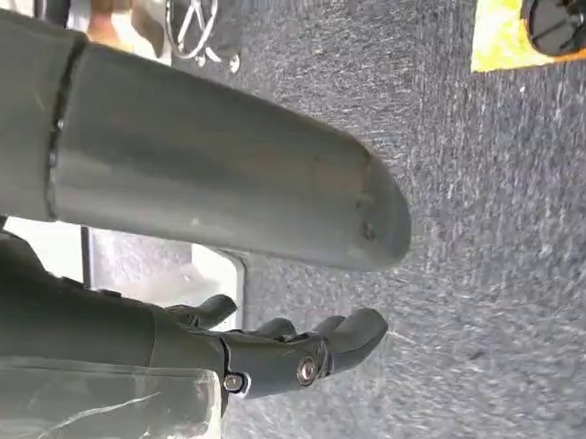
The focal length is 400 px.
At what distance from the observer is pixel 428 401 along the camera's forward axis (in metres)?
0.583

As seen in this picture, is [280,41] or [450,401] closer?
[450,401]

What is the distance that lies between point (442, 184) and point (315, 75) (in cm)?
31.3

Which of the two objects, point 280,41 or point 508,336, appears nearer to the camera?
point 508,336

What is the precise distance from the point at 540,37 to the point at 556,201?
175mm

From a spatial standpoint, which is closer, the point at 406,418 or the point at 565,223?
the point at 565,223

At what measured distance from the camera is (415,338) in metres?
0.593

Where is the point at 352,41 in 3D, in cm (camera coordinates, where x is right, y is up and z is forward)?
(9.5, 28.5, 63.8)

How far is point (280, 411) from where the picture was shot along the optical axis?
0.870 meters

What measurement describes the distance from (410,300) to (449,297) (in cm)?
6.2

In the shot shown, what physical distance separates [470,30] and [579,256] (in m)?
0.294

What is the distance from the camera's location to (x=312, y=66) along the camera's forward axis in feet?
2.329

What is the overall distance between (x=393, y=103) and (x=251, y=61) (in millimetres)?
386

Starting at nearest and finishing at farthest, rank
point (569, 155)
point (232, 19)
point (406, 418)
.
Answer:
point (569, 155) < point (406, 418) < point (232, 19)

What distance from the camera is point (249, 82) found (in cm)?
85.8

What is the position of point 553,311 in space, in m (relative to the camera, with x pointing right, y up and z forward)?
(0.289, -0.102, 0.448)

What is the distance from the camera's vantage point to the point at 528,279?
466 millimetres

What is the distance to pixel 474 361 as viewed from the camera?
525mm

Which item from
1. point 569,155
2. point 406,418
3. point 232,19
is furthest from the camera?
point 232,19

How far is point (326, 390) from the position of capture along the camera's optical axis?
0.754 metres

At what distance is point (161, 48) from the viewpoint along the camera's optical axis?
1070 mm

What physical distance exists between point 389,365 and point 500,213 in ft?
0.974

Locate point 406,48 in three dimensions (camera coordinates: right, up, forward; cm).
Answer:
(15.9, 24.2, 56.6)
